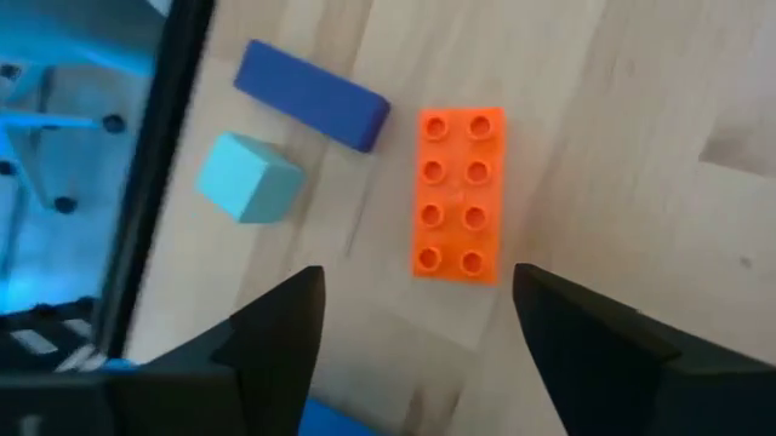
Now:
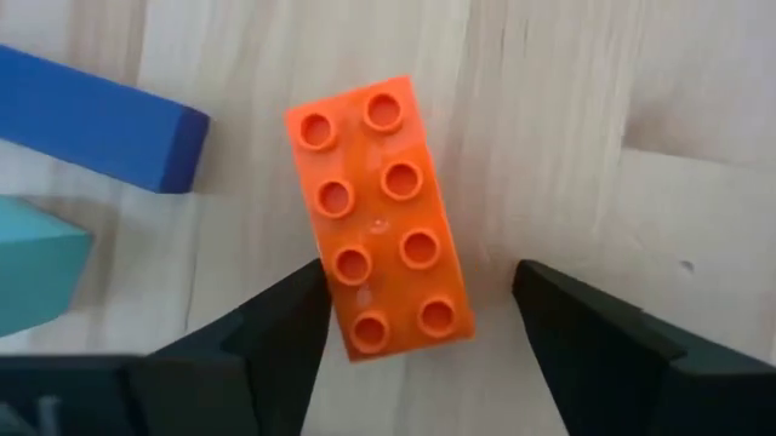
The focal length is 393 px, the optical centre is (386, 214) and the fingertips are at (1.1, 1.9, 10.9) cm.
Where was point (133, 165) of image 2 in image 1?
[339, 127]
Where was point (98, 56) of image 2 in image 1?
[331, 55]
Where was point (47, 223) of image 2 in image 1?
[284, 161]
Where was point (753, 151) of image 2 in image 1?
out of view
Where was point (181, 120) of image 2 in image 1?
[371, 103]
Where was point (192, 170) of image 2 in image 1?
[374, 137]
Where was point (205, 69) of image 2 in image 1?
[394, 70]
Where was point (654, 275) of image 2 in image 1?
[711, 265]
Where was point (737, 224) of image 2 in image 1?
out of view
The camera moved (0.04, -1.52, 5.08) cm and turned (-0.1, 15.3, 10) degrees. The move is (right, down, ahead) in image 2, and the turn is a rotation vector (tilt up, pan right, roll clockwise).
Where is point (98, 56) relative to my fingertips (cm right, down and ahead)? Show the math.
In image 1: (331, 55)
Lens distortion: small
With the camera's turn undone = (331, 55) rotated by (0.1, -15.3, -10) degrees = (187, 63)
Parallax in x = 187 - 98 = 89 px
Pixels from centre = 187 - 386 = -199 px
Depth = (focal length * move right - pixels from centre * move ahead) / parallax = (393 * 0.04 - (-199) * 5.08) / 89 = (15.72 - (-1010.92)) / 89 = 1026.64 / 89 = 11.5 cm
Right of the camera = (x - centre x) * depth / focal length = (98 - 386) * 11.5 / 393 = -8.4 cm
Down from the camera = (y - centre y) * depth / focal length = (56 - 214) * 11.5 / 393 = -4.6 cm
Offset = (right, down, depth) - fingertips = (-8.4, -4.6, 11.5) - (1.1, 1.9, 10.9) = (-9.5, -6.5, 0.6) cm
Between the fingers? no
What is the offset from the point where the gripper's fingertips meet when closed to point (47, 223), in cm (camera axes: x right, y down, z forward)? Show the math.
In image 1: (284, 161)
Lens distortion: small
With the camera's turn undone = (284, 161) rotated by (0.1, -15.3, -10) degrees = (152, 185)
Parallax in x = 152 - 47 = 105 px
Pixels from centre = 152 - 386 = -234 px
Depth = (focal length * move right - pixels from centre * move ahead) / parallax = (393 * 0.04 - (-234) * 5.08) / 105 = (15.72 - (-1188.72)) / 105 = 1204.44 / 105 = 11.5 cm
Right of the camera ≈ -10.1 cm
Down from the camera ≈ 0.3 cm
Offset = (right, down, depth) - fingertips = (-10.1, 0.3, 11.5) - (1.1, 1.9, 10.9) = (-11.2, -1.6, 0.6) cm
Between the fingers? no
